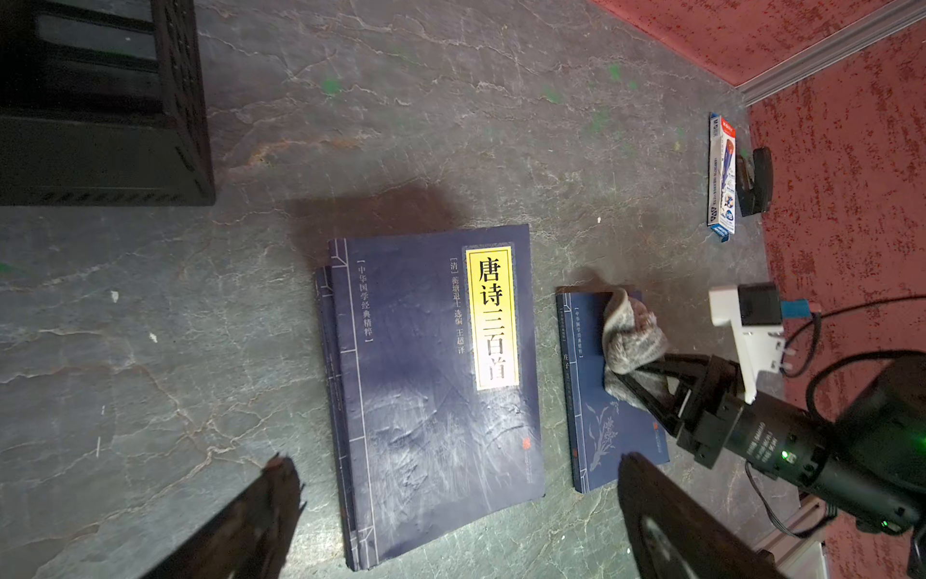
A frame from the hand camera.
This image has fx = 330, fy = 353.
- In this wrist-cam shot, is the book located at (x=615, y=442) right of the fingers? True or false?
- true
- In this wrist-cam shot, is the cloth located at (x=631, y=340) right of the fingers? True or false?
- true
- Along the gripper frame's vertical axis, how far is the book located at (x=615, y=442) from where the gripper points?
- The up/down offset of the book located at (x=615, y=442) from the tool axis, in the gripper's own frame, is 206mm down.
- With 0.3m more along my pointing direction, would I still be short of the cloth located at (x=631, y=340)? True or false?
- false
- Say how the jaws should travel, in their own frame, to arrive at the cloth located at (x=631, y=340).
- Move 171mm to the right, 102mm down and 203mm forward.
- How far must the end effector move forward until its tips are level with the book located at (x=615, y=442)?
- 176mm from the fingertips.
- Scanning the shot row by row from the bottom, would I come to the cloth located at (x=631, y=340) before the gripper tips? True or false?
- False.
